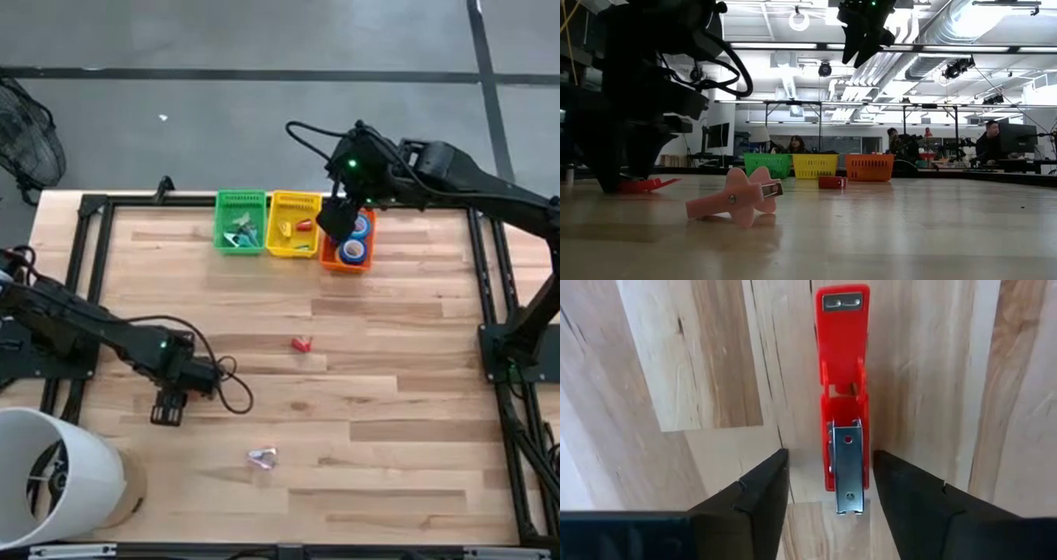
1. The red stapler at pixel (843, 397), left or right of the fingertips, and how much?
Right 2 mm
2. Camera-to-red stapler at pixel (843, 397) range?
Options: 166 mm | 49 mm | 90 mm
90 mm
